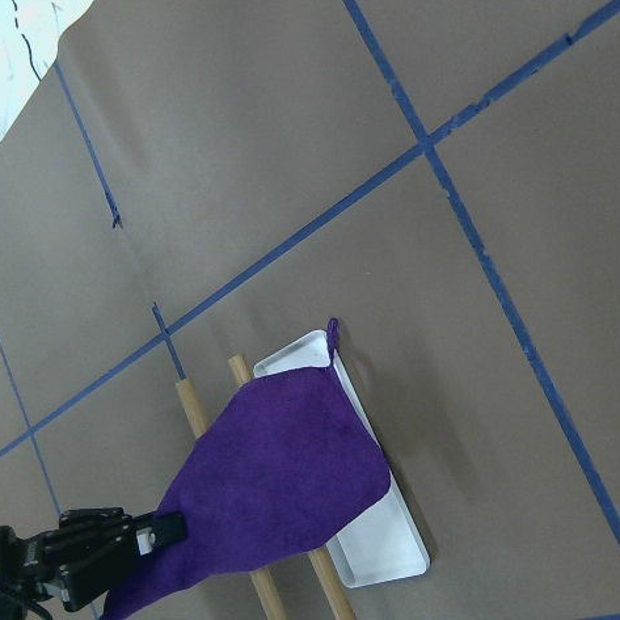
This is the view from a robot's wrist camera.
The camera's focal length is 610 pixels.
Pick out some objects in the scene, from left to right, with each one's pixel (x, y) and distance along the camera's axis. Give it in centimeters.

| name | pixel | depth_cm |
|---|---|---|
| wooden stick | [320, 559] | 51.9 |
| white plastic tray | [383, 544] | 58.2 |

